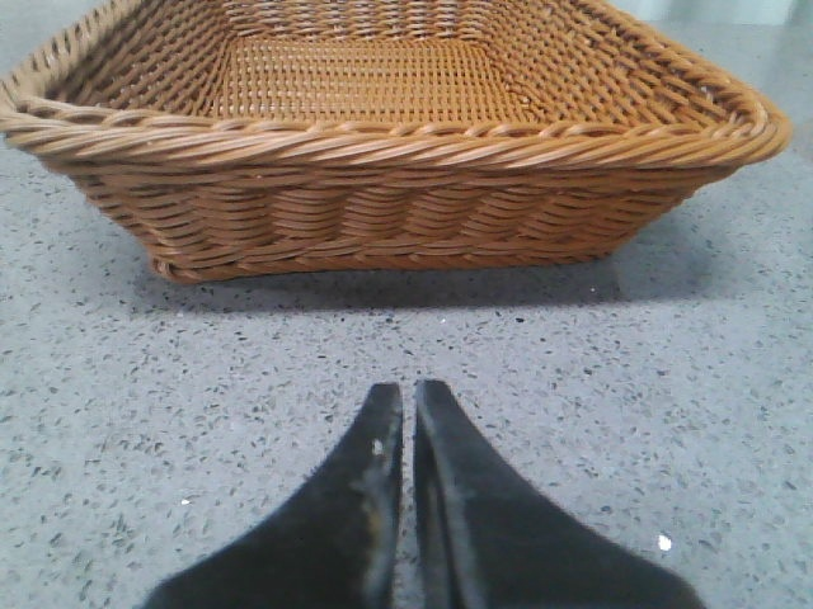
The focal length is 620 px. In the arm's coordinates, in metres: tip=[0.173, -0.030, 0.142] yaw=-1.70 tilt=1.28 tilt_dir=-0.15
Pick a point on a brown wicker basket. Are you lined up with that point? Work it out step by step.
Brown wicker basket: at (381, 209)
Going straight down, the gripper lands at: (387, 564)
Error right in the image: about -0.007 m
Error up in the image: about 0.093 m
Image right, in the arm's axes = (cos(yaw), sin(yaw)) = (cos(-1.70), sin(-1.70)) = (-0.129, -0.992)
Image up, in the arm's axes = (-sin(yaw), cos(yaw)) = (0.992, -0.129)
Move = error right * image right + error up * image up = -0.007 * (-0.129, -0.992) + 0.093 * (0.992, -0.129) = (0.093, -0.005) m
Goal = tip + move = (0.173, -0.030) + (0.093, -0.005) = (0.266, -0.035) m
Distance to move = sqrt(0.093^2 + (-0.005)^2) = 0.093 m
Lined up (within 0.02 m)? 0.093 >= 0.02, so no
